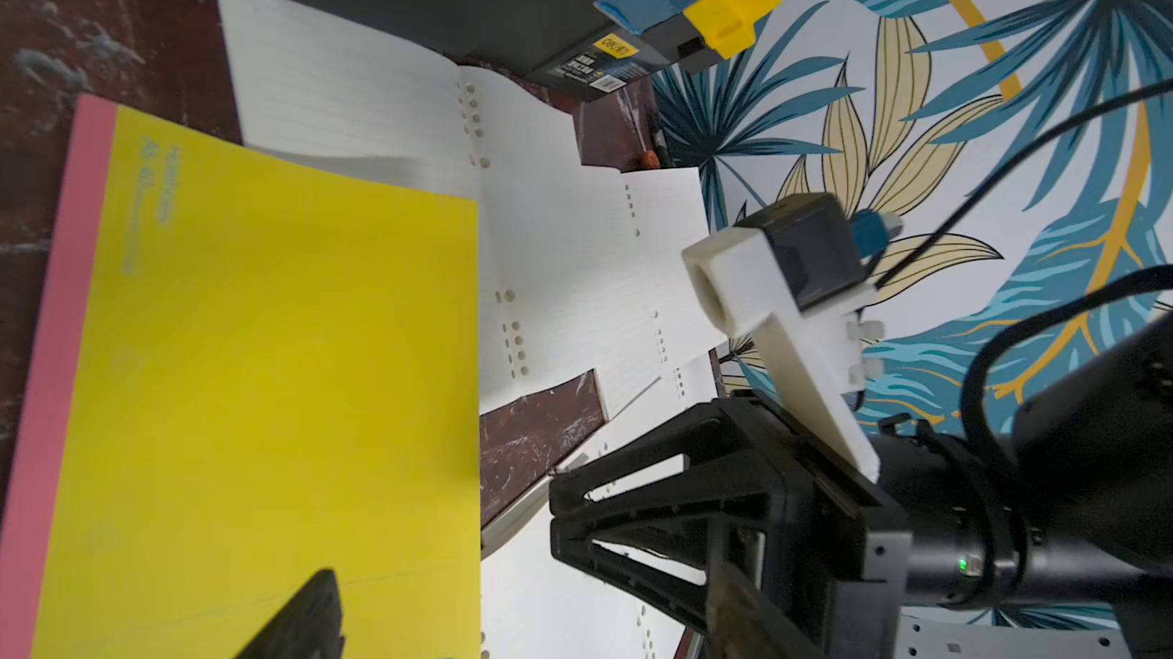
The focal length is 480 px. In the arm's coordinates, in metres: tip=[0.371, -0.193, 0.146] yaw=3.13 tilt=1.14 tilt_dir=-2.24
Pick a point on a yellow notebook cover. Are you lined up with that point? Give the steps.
Yellow notebook cover: pixel (248, 279)
Spot straight below the gripper: (234, 545)
Offset right in the picture ≈ -0.013 m, ignoring height (the point only appears right of the landing spot because of the viewpoint)
Offset up in the picture ≈ 0.088 m
Picture right, in the arm's axes = (cos(yaw), sin(yaw)) = (cos(3.13), sin(3.13)) = (-1.000, 0.012)
Picture up, in the arm's axes = (-sin(yaw), cos(yaw)) = (-0.012, -1.000)
Move = offset right · picture right + offset up · picture up = -0.013 · (-1.000, 0.012) + 0.088 · (-0.012, -1.000) = (0.012, -0.088) m
Goal = tip + move = (0.371, -0.193) + (0.012, -0.088) = (0.383, -0.281) m
Length of the move = √(0.012² + (-0.088)²) = 0.089 m
Lined up (within 0.02 m)? 0.089 ≥ 0.02, so no
